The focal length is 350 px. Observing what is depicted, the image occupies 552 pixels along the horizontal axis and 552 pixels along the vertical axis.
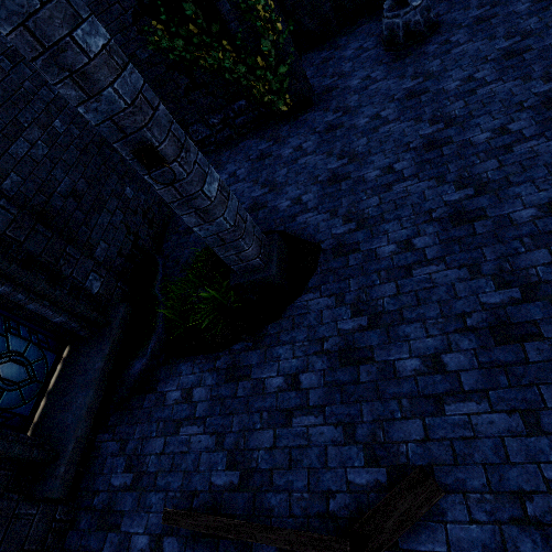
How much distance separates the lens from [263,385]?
4197mm

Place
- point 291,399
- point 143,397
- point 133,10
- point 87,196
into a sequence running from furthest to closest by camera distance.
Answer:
point 133,10
point 87,196
point 143,397
point 291,399

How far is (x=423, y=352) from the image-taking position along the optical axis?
3.55 m

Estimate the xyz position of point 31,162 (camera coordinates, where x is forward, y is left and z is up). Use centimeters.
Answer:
(492, 347, 162)

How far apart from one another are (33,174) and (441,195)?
5.58 metres

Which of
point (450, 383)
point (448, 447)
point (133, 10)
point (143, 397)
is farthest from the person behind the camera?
point (133, 10)

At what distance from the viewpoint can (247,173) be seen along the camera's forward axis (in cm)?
702

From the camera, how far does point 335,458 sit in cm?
341

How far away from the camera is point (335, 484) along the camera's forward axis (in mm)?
3299

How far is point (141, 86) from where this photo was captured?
9.88 ft

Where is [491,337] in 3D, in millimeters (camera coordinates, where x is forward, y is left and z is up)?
(3330, -2021, -569)

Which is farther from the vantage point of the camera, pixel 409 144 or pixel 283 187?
pixel 283 187

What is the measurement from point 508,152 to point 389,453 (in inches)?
152

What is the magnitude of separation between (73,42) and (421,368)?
13.2ft

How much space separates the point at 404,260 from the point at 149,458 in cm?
389

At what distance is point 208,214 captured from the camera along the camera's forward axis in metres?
3.80

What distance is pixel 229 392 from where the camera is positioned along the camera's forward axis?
4.36 meters

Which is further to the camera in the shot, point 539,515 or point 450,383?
point 450,383

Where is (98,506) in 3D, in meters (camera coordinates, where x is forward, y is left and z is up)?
(4.36, 2.10, -2.71)

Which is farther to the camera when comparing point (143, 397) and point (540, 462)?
point (143, 397)

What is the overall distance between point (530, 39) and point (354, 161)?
3.31 metres

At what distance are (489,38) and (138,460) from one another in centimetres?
839

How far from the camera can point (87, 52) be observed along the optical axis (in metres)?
2.55
